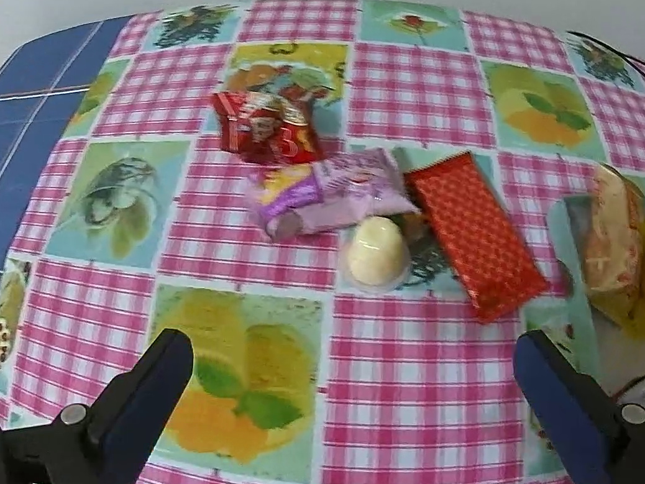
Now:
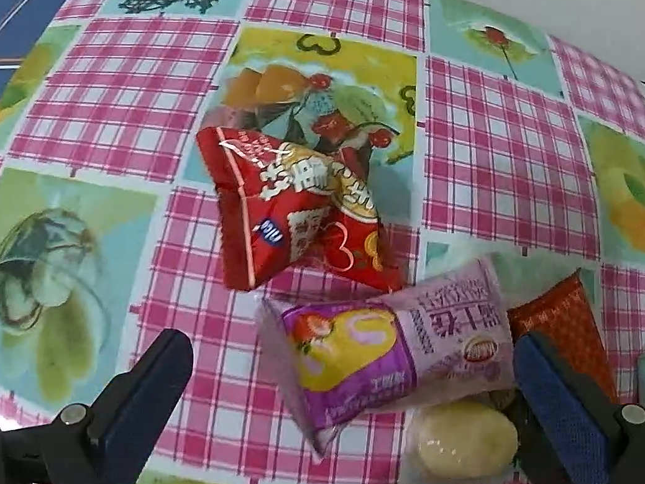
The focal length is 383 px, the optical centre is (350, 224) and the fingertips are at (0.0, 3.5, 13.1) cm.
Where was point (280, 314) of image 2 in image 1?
[254, 179]
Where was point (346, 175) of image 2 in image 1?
[285, 102]
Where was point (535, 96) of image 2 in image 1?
[441, 53]
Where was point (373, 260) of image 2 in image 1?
[304, 144]
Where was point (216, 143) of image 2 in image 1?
[218, 99]
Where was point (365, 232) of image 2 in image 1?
[299, 129]
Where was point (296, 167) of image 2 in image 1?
[256, 100]
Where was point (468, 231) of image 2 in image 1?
[380, 136]
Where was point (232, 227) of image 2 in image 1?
[226, 138]
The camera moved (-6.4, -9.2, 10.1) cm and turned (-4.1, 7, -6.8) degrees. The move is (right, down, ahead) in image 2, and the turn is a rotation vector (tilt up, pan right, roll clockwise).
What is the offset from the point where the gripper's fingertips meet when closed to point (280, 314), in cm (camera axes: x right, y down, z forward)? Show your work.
In image 1: (254, 179)
Lens distortion: small
With the camera's turn undone = (254, 179) rotated by (4.1, -7, 6.8) degrees = (209, 134)
Disparity in y = 134 - 314 = -180 px
Pixels from centre = 134 - 224 = -90 px
Depth = (focal length · move down - pixels from centre · move ahead) / disparity = (383 · (-9.2) - (-90) · 10.1) / (-180) = (-3523.6 - (-909)) / (-180) = -2614.6 / (-180) = 14.5 cm
Right of the camera ≈ -2.8 cm
Down from the camera ≈ 3.5 cm
From the fingertips = (right, down, depth) - fingertips = (-2.8, 3.5, 14.5) - (0.0, 3.5, 13.1) = (-2.8, 0.0, 1.4) cm
Between the fingers? maybe
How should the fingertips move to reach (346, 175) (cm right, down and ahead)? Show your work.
In image 1: (285, 102)
Lens distortion: too large to triangulate
Depth by eye ≈ 14.3 cm
Right of the camera = (x - centre x) · depth / focal length = (346 - 350) · 14.3 / 383 = -0.1 cm
Down from the camera = (y - centre y) · depth / focal length = (175 - 224) · 14.3 / 383 = -1.8 cm
From the fingertips = (right, down, depth) - fingertips = (-0.1, -1.8, 14.3) - (0.0, 3.5, 13.1) = (-0.1, -5.3, 1.2) cm
Between the fingers? no
